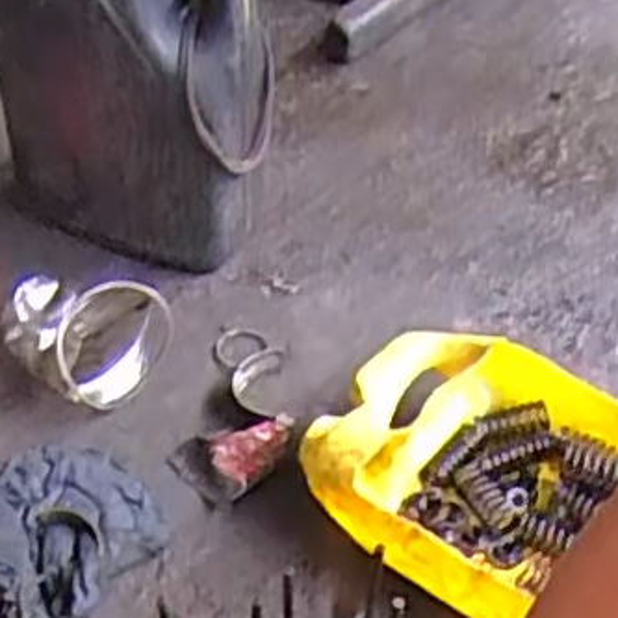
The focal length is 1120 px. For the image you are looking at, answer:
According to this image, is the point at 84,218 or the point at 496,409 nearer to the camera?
the point at 496,409

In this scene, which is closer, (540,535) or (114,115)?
(540,535)

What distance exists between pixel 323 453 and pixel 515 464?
143mm

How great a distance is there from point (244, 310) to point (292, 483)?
6.96 inches

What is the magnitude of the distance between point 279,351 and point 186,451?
4.48 inches

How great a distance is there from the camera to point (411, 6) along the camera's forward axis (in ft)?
3.95

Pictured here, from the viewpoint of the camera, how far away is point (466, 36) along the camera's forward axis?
1.19 metres

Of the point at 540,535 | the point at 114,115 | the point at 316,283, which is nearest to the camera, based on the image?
the point at 540,535

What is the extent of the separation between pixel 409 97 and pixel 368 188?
0.16 metres

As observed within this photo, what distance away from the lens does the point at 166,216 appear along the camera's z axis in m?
0.89

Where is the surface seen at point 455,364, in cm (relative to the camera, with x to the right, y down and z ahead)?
(10.0, 3.9, 78.3)

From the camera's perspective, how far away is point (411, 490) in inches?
29.62

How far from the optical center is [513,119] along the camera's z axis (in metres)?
1.07

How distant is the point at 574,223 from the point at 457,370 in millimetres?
263

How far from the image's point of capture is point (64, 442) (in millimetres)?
775

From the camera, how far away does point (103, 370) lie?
807 millimetres

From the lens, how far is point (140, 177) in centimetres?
86.5

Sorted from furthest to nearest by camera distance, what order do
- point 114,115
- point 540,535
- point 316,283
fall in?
point 316,283 → point 114,115 → point 540,535

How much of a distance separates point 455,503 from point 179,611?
197mm

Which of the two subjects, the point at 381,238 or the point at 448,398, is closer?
the point at 448,398

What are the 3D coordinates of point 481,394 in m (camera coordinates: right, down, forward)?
(0.118, 0.060, 0.782)

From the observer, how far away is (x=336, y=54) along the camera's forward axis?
44.31 inches

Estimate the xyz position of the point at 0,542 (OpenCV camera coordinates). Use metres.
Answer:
(-0.195, 0.148, 0.687)
